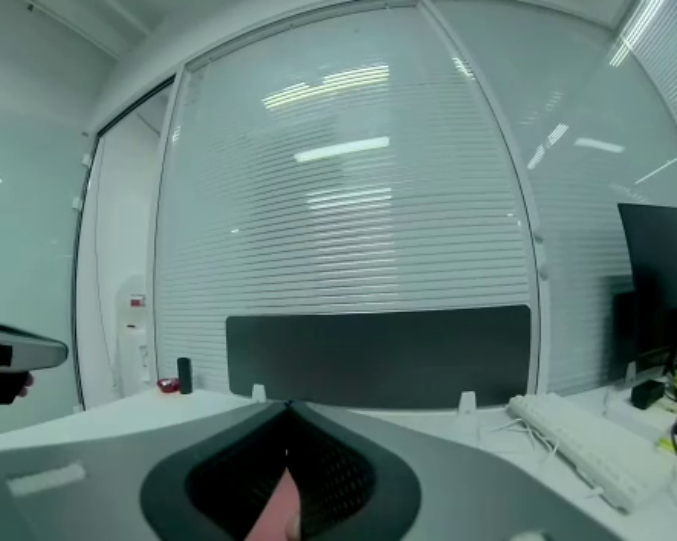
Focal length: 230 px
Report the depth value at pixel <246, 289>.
25.2 inches or so.

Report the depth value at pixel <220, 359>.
24.6 inches or so.

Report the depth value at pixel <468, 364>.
19.4 inches or so.

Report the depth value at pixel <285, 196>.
25.9 inches or so.

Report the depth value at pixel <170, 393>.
21.5 inches or so.

